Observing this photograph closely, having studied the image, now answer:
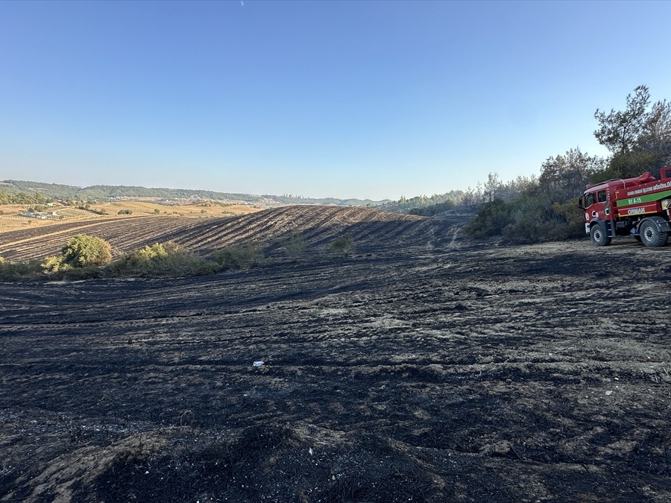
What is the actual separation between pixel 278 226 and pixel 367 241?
47.1ft

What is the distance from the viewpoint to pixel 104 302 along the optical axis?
1329cm

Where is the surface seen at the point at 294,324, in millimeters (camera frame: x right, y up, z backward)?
(-900, -1631, -7961)

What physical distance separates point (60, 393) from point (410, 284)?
8.42 m

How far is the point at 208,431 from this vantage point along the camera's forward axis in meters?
3.69

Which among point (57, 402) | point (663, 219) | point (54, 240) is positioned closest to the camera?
point (57, 402)

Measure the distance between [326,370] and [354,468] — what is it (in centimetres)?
236

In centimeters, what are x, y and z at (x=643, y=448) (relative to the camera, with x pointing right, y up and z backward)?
(249, -159, -276)

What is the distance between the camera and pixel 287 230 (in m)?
40.3

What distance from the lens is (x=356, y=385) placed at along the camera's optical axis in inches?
179

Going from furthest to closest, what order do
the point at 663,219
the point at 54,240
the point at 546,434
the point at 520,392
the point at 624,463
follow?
the point at 54,240, the point at 663,219, the point at 520,392, the point at 546,434, the point at 624,463

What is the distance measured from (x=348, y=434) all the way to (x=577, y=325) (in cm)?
461

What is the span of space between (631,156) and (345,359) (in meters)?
20.8

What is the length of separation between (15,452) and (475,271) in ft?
36.0

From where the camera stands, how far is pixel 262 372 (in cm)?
535

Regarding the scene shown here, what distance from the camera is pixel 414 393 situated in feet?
13.6

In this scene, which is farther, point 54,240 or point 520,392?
point 54,240

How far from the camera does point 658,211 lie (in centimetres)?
1101

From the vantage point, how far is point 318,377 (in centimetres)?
496

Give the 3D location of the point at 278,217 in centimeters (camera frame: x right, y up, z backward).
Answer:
(-739, 440, -4725)

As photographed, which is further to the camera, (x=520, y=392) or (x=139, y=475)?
(x=520, y=392)

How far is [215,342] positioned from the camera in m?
7.21
